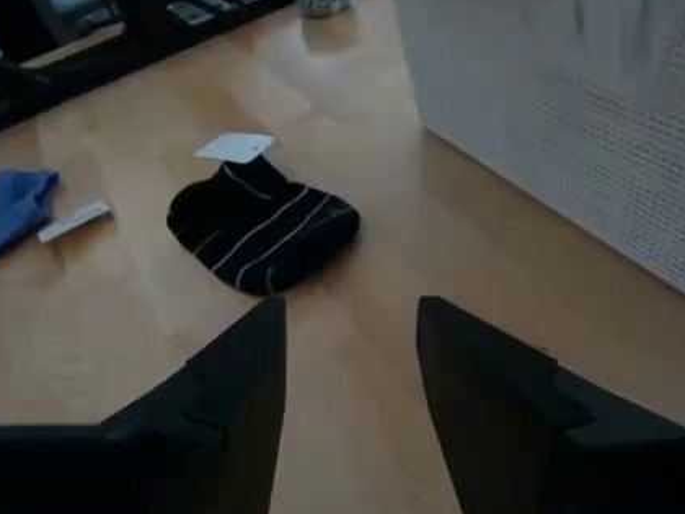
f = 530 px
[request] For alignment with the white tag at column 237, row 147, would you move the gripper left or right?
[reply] left
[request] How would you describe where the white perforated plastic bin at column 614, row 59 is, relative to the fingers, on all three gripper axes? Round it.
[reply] right 10 centimetres, up 5 centimetres, forward 11 centimetres
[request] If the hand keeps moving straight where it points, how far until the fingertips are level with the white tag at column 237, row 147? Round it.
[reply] about 26 centimetres
